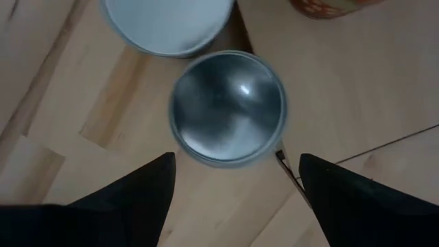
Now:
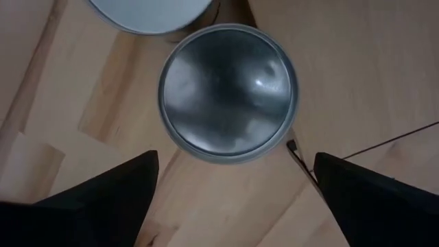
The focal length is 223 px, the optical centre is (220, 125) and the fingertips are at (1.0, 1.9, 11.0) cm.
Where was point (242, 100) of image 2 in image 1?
[239, 112]
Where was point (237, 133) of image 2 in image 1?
[234, 141]
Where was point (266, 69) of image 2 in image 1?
[260, 86]
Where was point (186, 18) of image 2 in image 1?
[195, 43]
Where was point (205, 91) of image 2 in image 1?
[207, 103]
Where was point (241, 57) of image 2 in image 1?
[239, 75]
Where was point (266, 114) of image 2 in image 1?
[259, 125]
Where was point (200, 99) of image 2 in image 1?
[202, 110]
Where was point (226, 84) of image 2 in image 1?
[226, 98]
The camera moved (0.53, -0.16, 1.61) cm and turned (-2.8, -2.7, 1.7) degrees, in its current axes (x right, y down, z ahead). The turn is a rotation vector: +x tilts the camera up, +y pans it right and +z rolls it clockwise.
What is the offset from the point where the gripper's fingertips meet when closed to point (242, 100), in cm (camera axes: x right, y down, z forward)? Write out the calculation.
Same point in image 1: (239, 112)
Lens distortion: small
With the camera's turn undone = (239, 112) rotated by (2.8, 2.7, -1.7) degrees = (249, 100)
Parallax in x = 249 - 242 = 7 px, too small to triangulate
Depth: about 10.1 cm
Right of the camera = (x - centre x) * depth / focal length = (242 - 220) * 10.1 / 223 = 1.0 cm
Down from the camera = (y - centre y) * depth / focal length = (100 - 125) * 10.1 / 223 = -1.1 cm
From the fingertips = (right, down, depth) - fingertips = (1.0, -1.1, 10.1) - (1.0, 1.9, 11.0) = (0.0, -3.0, -0.9) cm
Between the fingers? no
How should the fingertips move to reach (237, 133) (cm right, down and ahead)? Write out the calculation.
Same point in image 1: (234, 141)
Lens distortion: small
With the camera's turn undone = (234, 141) rotated by (2.8, 2.7, -1.7) degrees = (245, 130)
Parallax in x = 245 - 237 = 8 px, too small to triangulate
Depth: about 10.5 cm
Right of the camera = (x - centre x) * depth / focal length = (237 - 220) * 10.5 / 223 = 0.8 cm
Down from the camera = (y - centre y) * depth / focal length = (133 - 125) * 10.5 / 223 = 0.4 cm
From the fingertips = (right, down, depth) - fingertips = (0.8, 0.4, 10.5) - (1.0, 1.9, 11.0) = (-0.2, -1.5, -0.5) cm
Between the fingers? maybe
